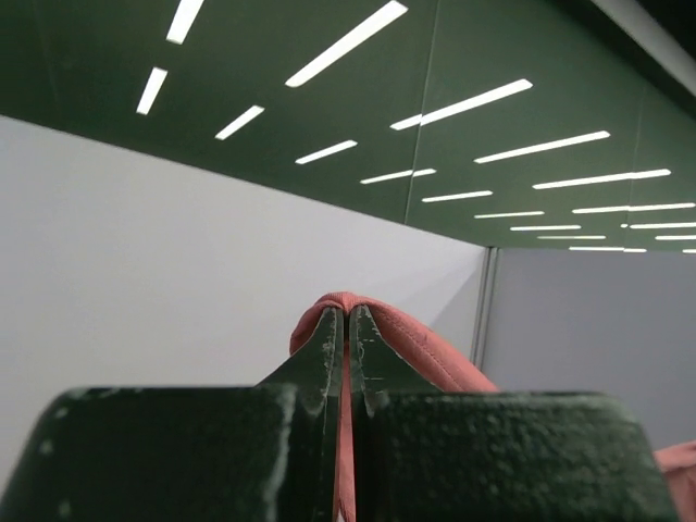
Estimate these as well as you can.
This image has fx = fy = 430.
- point [605, 122] depth value (metres): 2.289
- point [119, 136] depth from viewpoint (metres): 1.052
- point [294, 239] z-depth (metres): 0.840
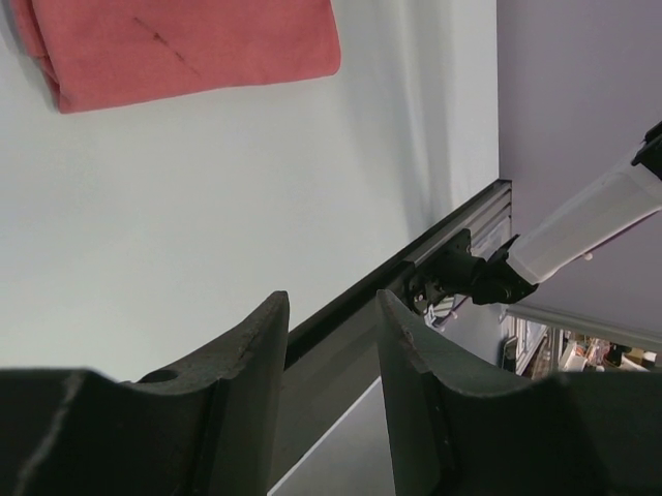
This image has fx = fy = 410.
- point [454, 120] depth value (metres): 0.623
- point [396, 117] depth from viewpoint (metres): 0.509
- point [596, 454] z-depth (metres): 0.030
